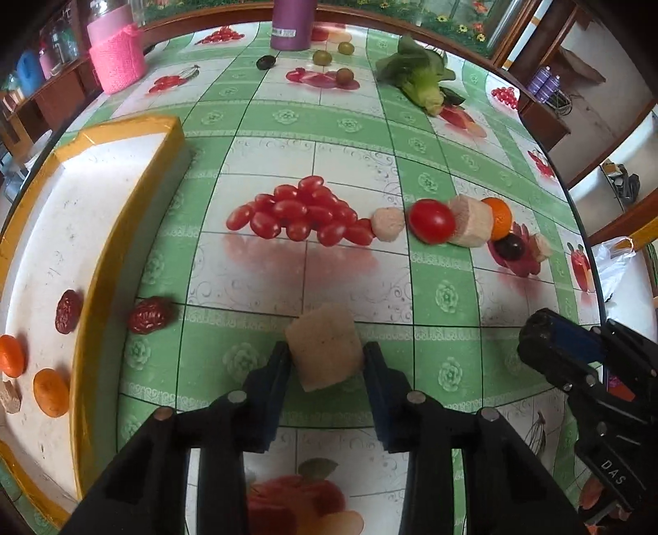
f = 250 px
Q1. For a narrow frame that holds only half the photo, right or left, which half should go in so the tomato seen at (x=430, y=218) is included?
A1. Right.

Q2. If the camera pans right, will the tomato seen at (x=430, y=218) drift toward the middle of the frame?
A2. Yes.

